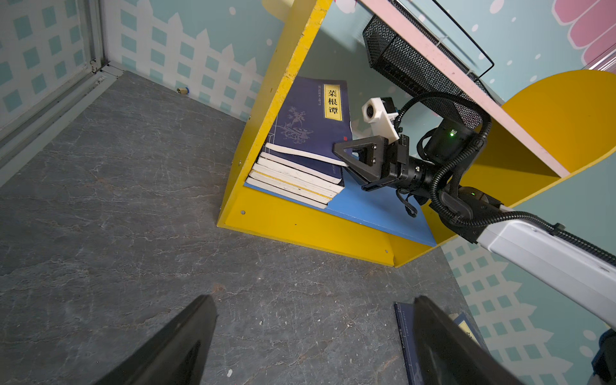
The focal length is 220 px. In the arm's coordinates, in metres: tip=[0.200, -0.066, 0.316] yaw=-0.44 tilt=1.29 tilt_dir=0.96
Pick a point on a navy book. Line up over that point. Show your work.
Navy book: at (311, 124)
Where the gripper would land: (190, 379)
Offset right in the picture ~ 0.044 m
Offset up in the picture ~ 0.278 m
Picture right, in the arm's axes = (cos(yaw), sin(yaw)) = (cos(-0.44), sin(-0.44)) = (0.905, -0.426)
Picture up, in the arm's axes = (-sin(yaw), cos(yaw)) = (0.426, 0.905)
Move = offset right * picture right + offset up * picture up = 0.044 * (0.905, -0.426) + 0.278 * (0.426, 0.905) = (0.158, 0.233) m
Goal = tip + move = (0.200, -0.066) + (0.158, 0.233) = (0.358, 0.167) m
Length of the move = sqrt(0.158**2 + 0.233**2) = 0.282 m
Lined up already (within 0.02 m)? 0.282 >= 0.02, so no
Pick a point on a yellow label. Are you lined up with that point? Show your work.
Yellow label: at (332, 99)
Where the gripper would land: (190, 379)
Offset right in the picture ~ 0.075 m
Offset up in the picture ~ 0.354 m
Picture right, in the arm's axes = (cos(yaw), sin(yaw)) = (cos(-0.44), sin(-0.44)) = (0.905, -0.426)
Picture up, in the arm's axes = (-sin(yaw), cos(yaw)) = (0.426, 0.905)
Move = offset right * picture right + offset up * picture up = 0.075 * (0.905, -0.426) + 0.354 * (0.426, 0.905) = (0.219, 0.288) m
Goal = tip + move = (0.200, -0.066) + (0.219, 0.288) = (0.419, 0.222) m
Length of the move = sqrt(0.219**2 + 0.288**2) = 0.362 m
Lined up (within 0.02 m)? 0.362 >= 0.02, so no
